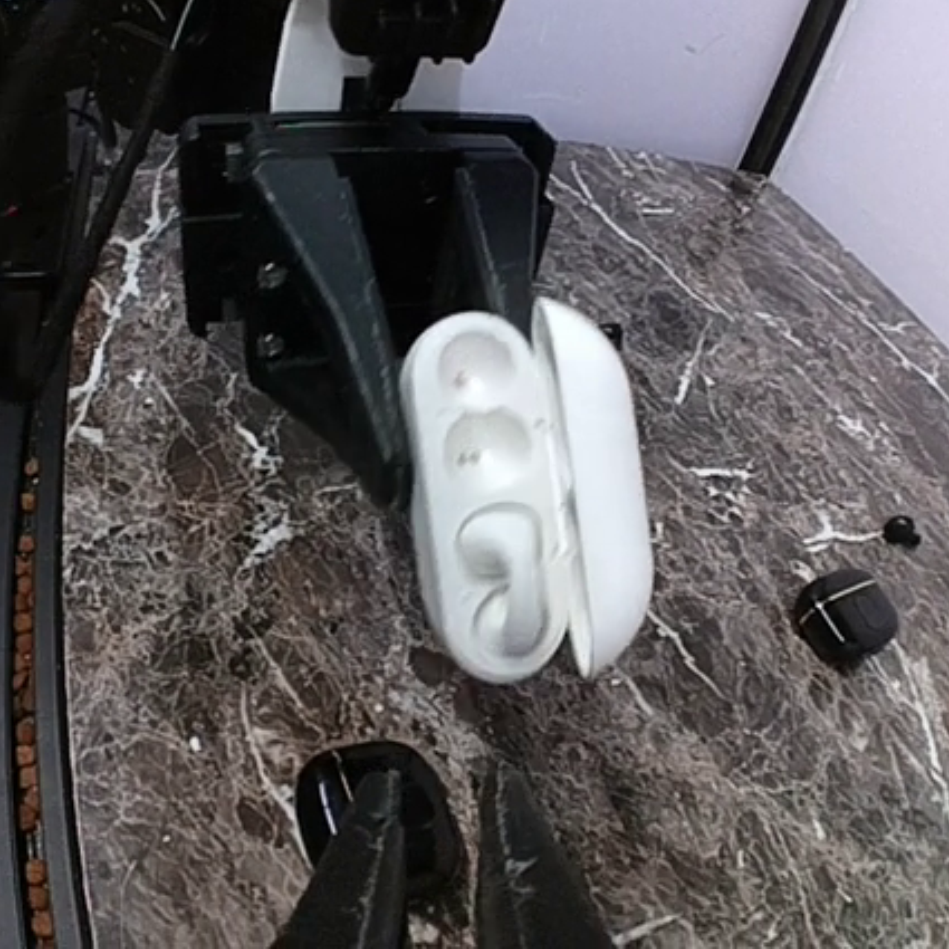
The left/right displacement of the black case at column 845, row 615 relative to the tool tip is 0.180 m right.
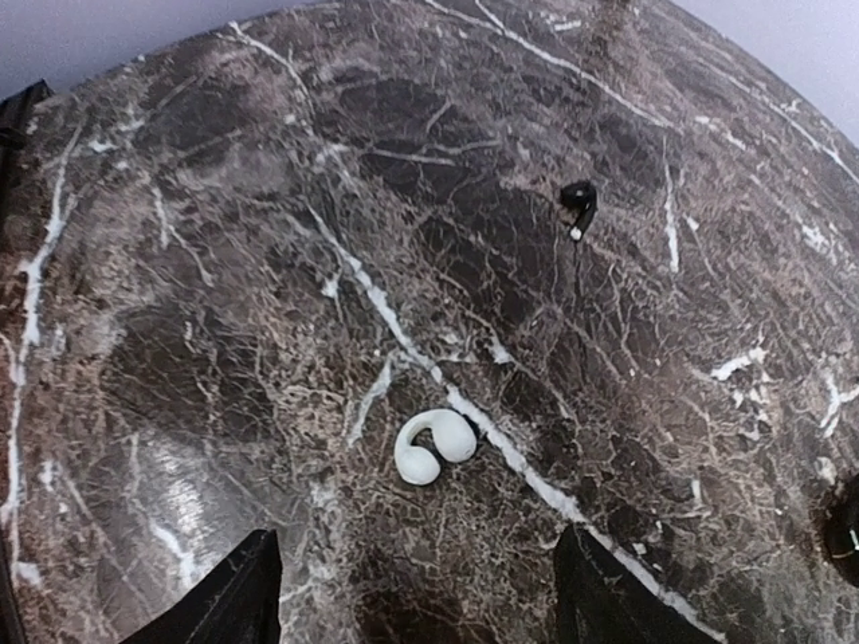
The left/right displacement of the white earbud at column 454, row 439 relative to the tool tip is 0.011 m right.
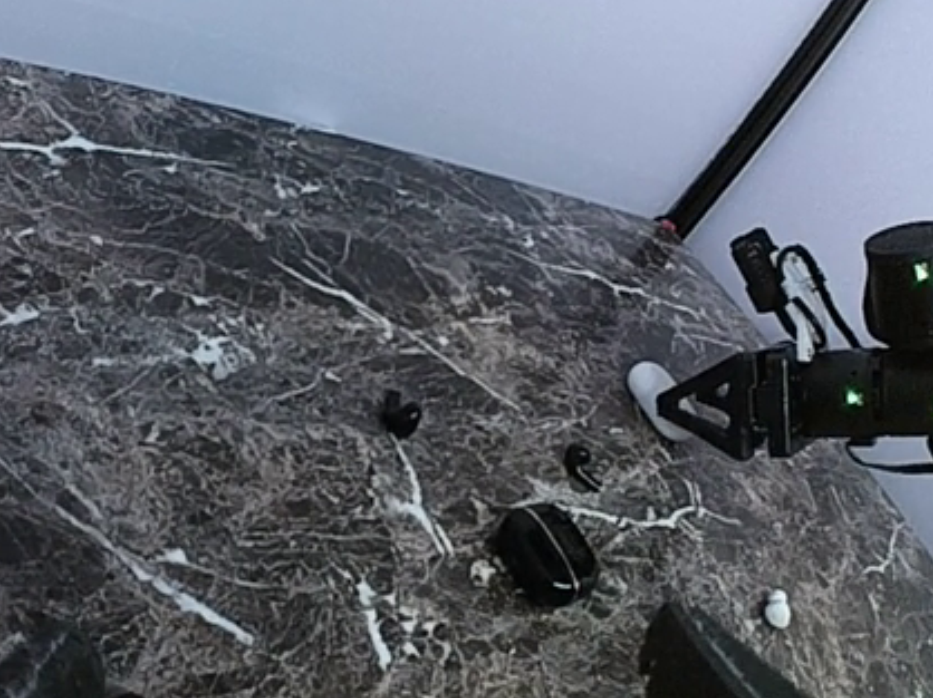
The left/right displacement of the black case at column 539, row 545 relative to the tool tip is 0.078 m right.
